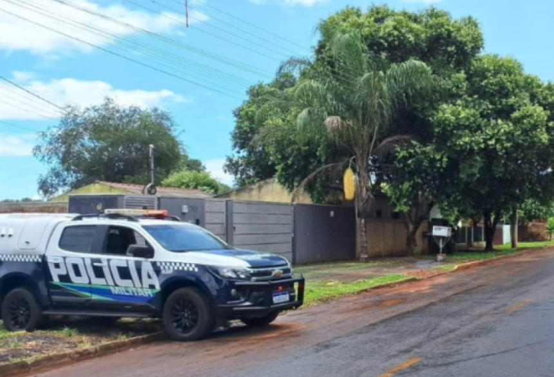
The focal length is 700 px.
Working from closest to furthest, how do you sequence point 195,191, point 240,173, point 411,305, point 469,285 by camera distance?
point 411,305 < point 469,285 < point 195,191 < point 240,173

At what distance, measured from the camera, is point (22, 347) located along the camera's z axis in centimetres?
956

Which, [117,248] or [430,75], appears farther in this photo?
[430,75]

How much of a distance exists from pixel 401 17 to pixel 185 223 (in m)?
19.1

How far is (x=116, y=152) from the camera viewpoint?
4997cm

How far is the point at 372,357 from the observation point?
8.48m

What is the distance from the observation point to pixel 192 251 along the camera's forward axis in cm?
1111

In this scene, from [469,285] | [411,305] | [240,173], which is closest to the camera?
[411,305]

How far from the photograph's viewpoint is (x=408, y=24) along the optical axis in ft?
92.2

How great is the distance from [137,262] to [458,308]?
6009 millimetres

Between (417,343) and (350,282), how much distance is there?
362 inches

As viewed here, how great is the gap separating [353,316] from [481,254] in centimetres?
2071

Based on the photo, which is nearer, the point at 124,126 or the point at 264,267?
the point at 264,267

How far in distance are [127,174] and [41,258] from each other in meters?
39.9

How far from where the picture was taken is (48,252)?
11344 mm

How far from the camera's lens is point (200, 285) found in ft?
34.4

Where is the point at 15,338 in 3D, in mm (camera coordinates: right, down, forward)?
(-3804, 2186, 10164)

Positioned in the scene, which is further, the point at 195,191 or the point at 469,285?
the point at 195,191

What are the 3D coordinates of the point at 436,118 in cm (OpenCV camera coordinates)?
(601, -262, 2631)

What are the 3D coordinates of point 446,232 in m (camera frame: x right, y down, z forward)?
(6.64, 1.72, 27.41)

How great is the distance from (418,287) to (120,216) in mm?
9023

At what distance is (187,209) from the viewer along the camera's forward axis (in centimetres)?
2005

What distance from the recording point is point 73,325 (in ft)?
38.3
